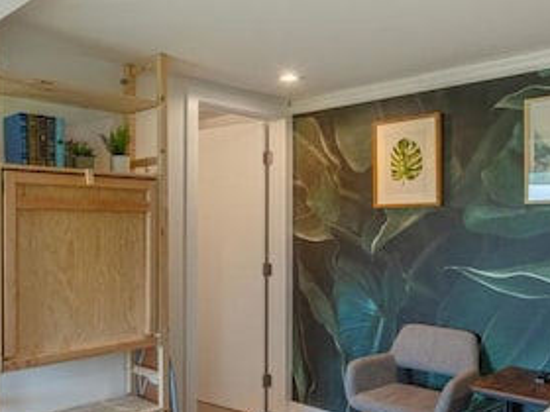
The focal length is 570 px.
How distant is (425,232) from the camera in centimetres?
355

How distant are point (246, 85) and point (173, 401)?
200cm

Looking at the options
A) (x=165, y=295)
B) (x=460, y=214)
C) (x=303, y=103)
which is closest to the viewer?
(x=165, y=295)

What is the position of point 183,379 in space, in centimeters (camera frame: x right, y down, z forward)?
(-56, 105, 335)

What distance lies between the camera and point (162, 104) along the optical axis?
2.94 metres

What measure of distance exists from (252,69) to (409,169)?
113 centimetres

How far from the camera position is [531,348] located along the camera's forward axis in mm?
3137

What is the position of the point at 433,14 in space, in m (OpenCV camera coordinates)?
(0.66, -0.81, 2.59)

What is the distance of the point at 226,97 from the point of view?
368 cm

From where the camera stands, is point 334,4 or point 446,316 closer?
point 334,4

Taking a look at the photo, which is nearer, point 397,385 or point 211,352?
point 397,385

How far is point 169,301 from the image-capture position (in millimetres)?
3184

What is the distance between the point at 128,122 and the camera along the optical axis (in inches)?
125

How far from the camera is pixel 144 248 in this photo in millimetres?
2824

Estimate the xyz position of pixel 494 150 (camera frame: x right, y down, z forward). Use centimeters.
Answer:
(118, -29, 332)

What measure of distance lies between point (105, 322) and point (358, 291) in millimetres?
1787

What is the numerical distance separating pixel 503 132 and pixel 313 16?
1365mm

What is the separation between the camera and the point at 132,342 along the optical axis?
8.96 feet

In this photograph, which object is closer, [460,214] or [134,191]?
[134,191]

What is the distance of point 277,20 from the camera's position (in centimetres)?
259

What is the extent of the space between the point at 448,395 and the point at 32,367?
1996 mm

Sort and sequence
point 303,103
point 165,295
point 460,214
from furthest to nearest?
point 303,103 > point 460,214 > point 165,295

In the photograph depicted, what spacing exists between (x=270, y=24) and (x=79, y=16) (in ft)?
2.74
